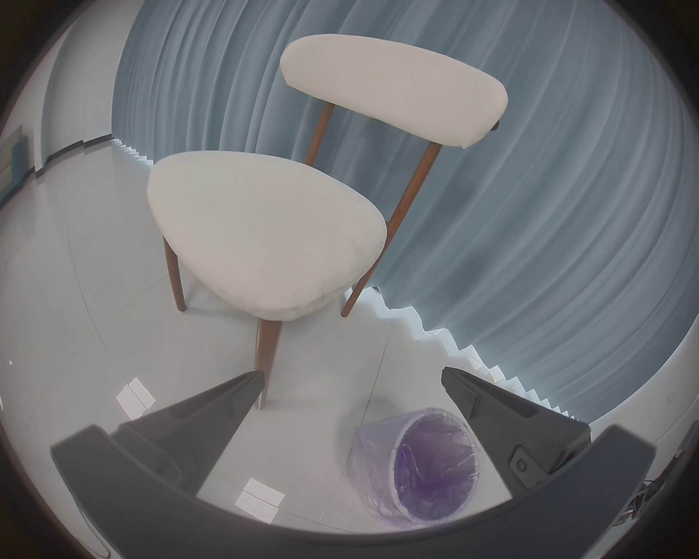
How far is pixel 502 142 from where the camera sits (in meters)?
0.340

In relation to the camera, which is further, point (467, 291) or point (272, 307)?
point (467, 291)

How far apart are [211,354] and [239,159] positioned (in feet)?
1.576

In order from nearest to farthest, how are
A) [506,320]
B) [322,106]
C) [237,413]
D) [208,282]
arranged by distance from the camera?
[237,413], [208,282], [322,106], [506,320]

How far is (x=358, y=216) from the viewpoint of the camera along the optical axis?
0.268m

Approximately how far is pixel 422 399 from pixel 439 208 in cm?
65.1

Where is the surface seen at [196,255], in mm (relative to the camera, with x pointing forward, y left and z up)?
(125, 124, 20)

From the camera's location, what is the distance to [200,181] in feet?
0.614

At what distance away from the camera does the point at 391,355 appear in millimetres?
664

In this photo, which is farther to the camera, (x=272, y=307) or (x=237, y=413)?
(x=272, y=307)

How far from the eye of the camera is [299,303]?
0.142 metres

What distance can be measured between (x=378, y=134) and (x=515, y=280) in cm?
69.2

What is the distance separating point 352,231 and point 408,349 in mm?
641

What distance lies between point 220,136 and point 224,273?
0.898 metres

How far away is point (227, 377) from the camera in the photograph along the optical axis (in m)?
0.404

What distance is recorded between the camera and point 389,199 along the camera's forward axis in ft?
1.798

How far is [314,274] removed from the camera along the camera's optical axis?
0.510ft

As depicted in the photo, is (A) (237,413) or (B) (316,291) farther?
(B) (316,291)

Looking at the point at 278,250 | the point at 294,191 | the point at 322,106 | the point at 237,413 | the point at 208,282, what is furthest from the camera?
the point at 322,106

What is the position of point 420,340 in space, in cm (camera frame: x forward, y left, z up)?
(77.1, -30.8, -26.5)

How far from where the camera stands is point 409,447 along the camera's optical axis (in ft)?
1.084

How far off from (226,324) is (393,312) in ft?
2.143

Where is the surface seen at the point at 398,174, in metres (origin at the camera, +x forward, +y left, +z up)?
(0.512, -0.148, 0.317)
